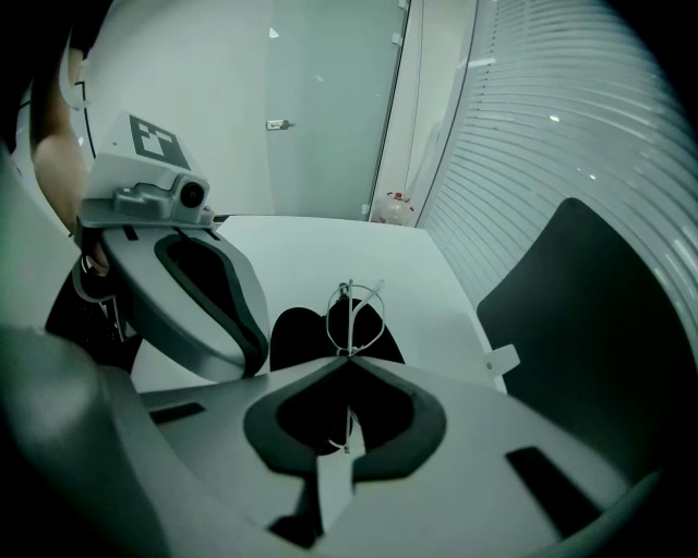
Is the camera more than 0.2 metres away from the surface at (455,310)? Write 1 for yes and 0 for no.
1
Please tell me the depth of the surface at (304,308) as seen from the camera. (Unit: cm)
21.0 centimetres.
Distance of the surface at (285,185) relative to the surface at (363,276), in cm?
129.5 centimetres.
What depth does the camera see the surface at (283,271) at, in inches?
11.2 inches.
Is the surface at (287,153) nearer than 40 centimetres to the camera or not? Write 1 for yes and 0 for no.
0
